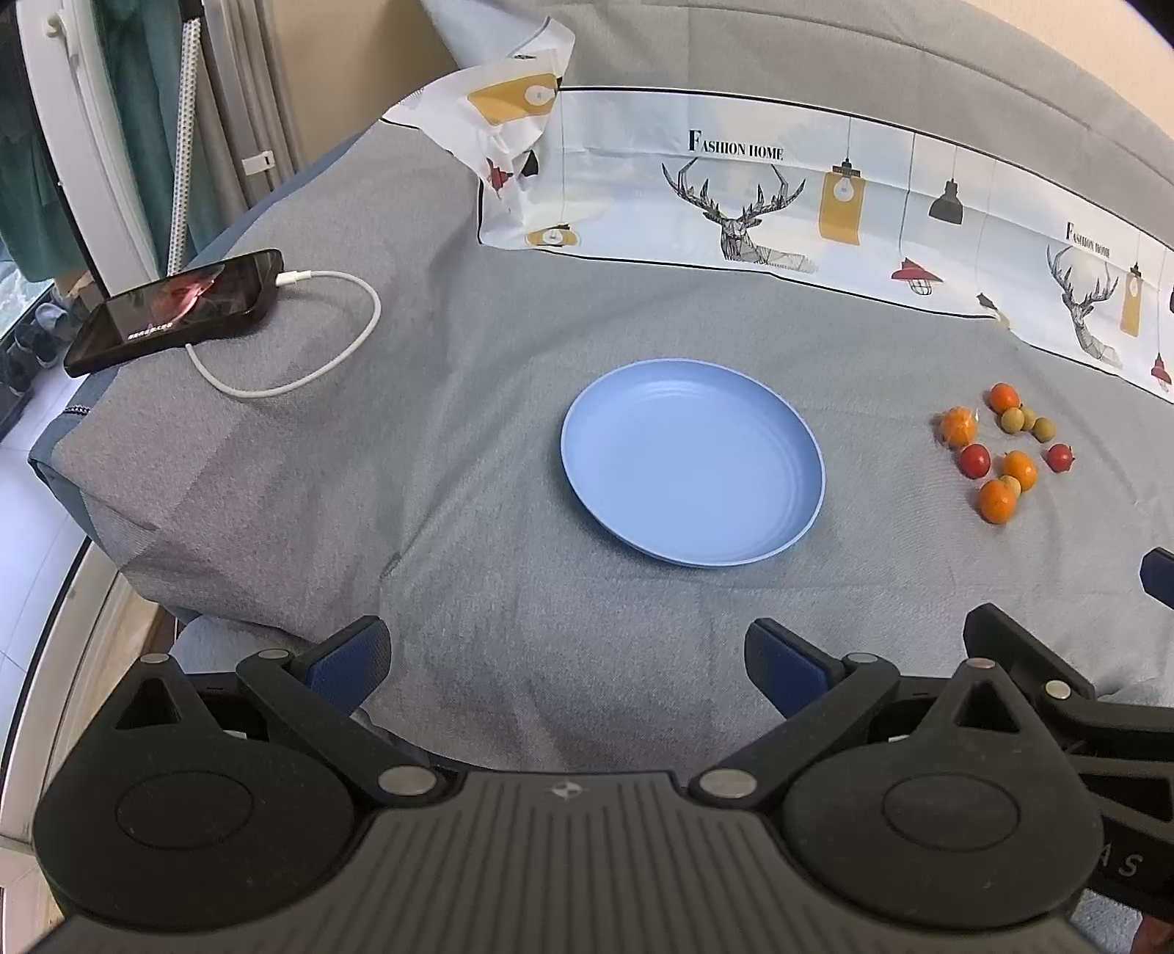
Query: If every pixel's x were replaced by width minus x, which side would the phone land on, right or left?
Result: Right
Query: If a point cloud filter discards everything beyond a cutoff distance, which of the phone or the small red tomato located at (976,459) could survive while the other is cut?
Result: The phone
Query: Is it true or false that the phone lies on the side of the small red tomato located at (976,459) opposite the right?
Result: True
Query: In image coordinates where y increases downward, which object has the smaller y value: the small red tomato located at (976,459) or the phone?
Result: The phone
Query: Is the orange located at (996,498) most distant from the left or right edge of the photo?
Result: Left
